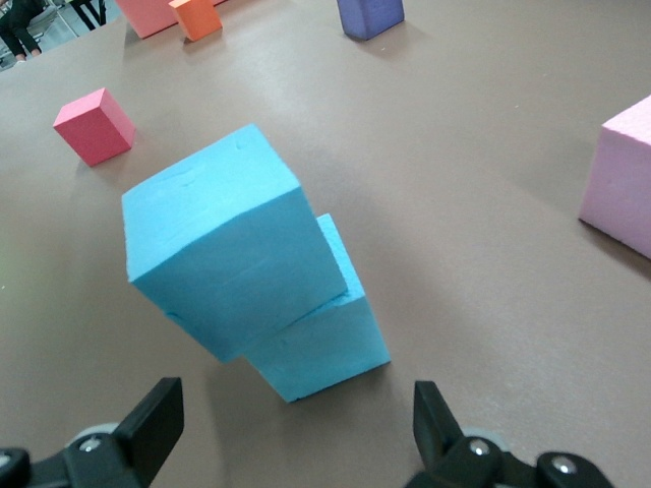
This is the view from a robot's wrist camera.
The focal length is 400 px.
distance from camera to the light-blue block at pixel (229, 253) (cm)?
13.1 centimeters
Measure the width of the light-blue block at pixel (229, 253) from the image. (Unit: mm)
61 millimeters
